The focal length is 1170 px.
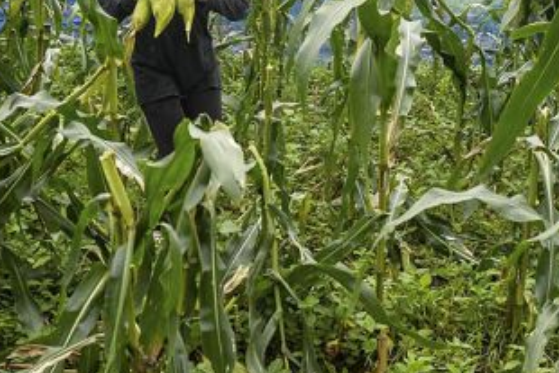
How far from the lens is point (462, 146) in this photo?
598cm

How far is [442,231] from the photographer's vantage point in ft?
13.1

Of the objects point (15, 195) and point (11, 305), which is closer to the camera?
point (15, 195)

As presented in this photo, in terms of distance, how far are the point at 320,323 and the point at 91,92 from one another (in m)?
1.25

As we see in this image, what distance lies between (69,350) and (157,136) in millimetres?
2270

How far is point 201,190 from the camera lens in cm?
267

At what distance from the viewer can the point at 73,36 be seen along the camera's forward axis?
7.22 m

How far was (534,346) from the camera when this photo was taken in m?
2.98

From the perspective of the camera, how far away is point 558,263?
355cm

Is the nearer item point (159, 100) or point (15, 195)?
point (15, 195)

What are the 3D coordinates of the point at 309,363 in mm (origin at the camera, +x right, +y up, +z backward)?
(94, -555, -3665)

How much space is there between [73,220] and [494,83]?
1701 millimetres

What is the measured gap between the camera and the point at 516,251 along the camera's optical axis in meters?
3.04

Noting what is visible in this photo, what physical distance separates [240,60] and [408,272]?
154 inches

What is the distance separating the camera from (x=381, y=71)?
135 inches

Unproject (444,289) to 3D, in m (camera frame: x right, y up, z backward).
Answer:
(0.60, -0.38, -4.32)

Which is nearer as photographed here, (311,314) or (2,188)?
(2,188)

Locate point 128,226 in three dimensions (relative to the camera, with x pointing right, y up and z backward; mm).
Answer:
(-355, -93, -2737)

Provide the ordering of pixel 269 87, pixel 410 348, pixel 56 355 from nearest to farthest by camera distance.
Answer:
pixel 56 355
pixel 410 348
pixel 269 87

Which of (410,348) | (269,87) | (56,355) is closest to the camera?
(56,355)

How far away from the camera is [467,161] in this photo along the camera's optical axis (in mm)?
4156

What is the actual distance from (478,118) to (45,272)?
1.79 m

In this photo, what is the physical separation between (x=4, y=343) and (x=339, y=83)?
5.35 ft
